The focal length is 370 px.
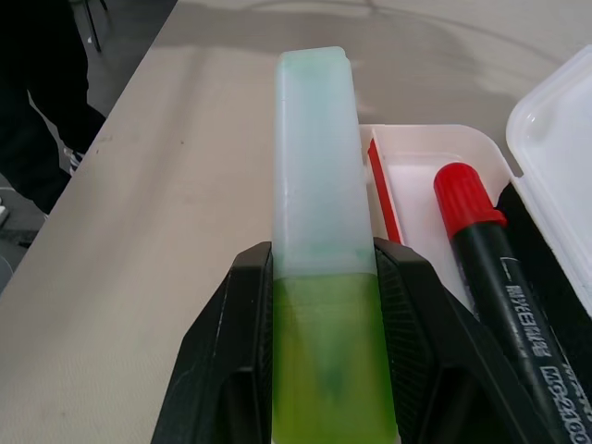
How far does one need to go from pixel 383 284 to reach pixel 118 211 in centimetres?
12.0

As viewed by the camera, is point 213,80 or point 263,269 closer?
point 263,269

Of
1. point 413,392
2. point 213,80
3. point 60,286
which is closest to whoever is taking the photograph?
point 413,392

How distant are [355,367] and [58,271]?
118 millimetres

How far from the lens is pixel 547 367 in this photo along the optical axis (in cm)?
10.5

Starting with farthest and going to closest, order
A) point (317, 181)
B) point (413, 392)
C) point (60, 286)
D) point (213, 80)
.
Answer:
1. point (213, 80)
2. point (60, 286)
3. point (317, 181)
4. point (413, 392)

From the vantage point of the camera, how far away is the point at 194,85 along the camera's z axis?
213 mm

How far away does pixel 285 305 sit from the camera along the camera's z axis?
0.08 meters

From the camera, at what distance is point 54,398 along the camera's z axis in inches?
4.28

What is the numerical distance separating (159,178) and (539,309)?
0.516 ft

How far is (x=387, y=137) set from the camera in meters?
0.17

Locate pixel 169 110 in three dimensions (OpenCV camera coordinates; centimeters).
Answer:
(-6.7, -6.1, 19.9)

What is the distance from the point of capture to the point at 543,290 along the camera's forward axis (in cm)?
12.4

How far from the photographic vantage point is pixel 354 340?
7.7 cm

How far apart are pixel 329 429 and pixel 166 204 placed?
114 millimetres

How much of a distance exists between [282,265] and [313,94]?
0.06 meters

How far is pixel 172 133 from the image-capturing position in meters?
0.19

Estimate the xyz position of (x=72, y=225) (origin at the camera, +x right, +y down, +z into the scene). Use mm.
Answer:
(-90, 1, 149)

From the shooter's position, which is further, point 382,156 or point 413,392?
point 382,156

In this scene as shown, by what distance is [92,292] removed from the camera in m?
0.13

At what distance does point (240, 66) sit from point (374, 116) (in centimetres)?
9.1

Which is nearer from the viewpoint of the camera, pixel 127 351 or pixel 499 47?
pixel 127 351

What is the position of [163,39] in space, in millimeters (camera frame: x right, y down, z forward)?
(-86, -122, 242)
